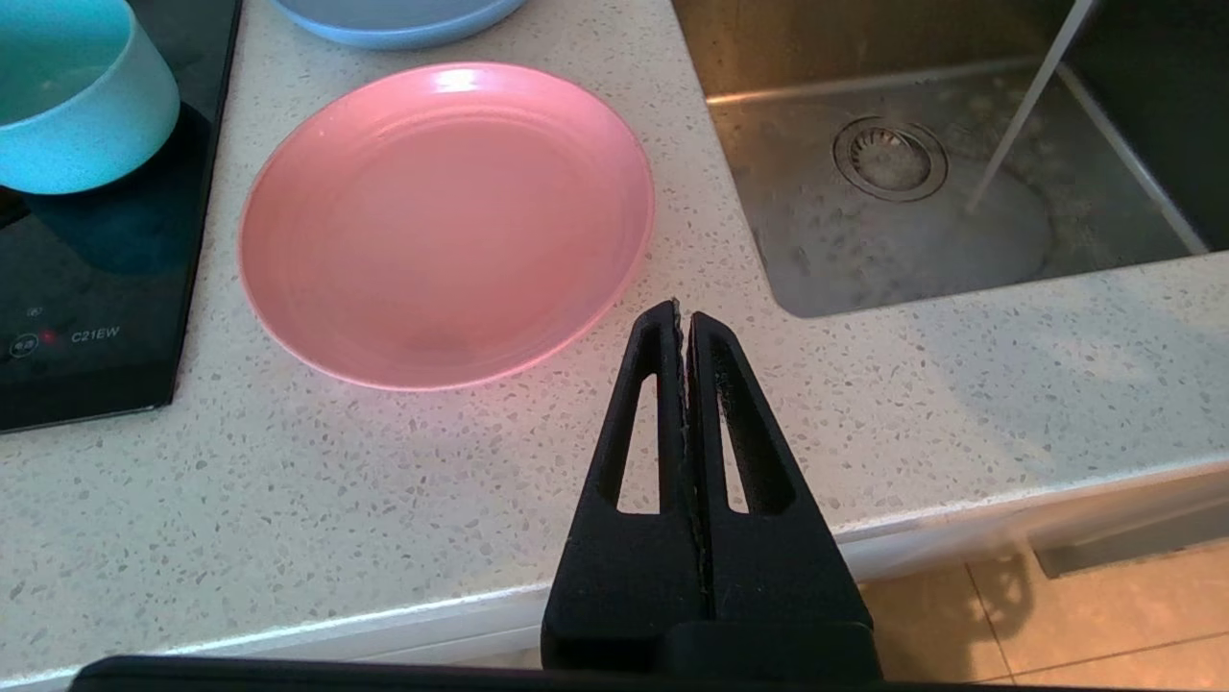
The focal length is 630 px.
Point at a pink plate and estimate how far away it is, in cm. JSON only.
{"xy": [445, 220], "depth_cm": 34.6}
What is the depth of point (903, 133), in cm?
64.5
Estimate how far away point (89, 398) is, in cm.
29.2
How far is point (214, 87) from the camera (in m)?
0.395
